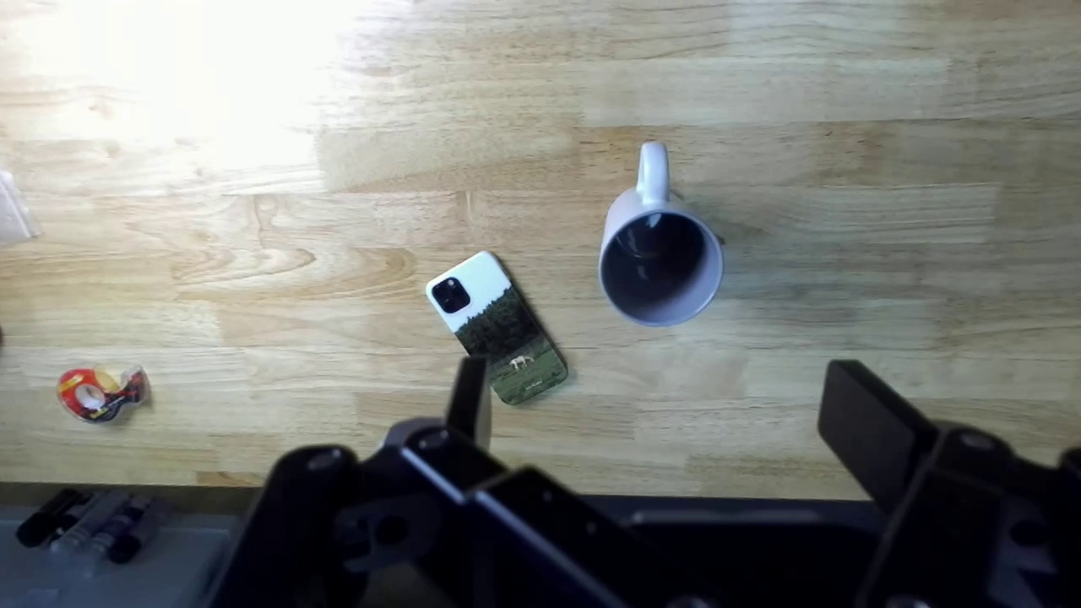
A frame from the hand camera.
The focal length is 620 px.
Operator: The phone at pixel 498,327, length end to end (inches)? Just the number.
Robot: 5.8
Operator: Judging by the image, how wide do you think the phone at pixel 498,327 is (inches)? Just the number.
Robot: 3.0
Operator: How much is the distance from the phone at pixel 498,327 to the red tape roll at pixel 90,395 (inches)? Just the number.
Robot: 17.0
